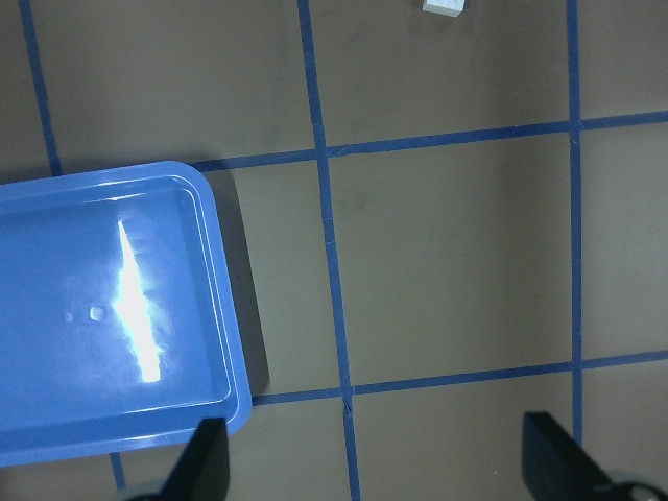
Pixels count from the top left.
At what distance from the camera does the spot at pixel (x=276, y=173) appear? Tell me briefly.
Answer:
Depth: 452 mm.
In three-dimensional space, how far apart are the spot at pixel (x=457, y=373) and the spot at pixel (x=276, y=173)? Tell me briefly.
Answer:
Around 269 mm.
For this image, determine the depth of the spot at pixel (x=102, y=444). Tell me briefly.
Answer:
Around 467 mm.
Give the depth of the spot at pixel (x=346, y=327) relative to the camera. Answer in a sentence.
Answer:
Its depth is about 482 mm.
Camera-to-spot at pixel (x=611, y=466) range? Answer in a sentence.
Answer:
That's 520 mm.
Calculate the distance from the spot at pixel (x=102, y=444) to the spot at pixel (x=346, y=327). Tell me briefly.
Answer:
Looks like 260 mm.
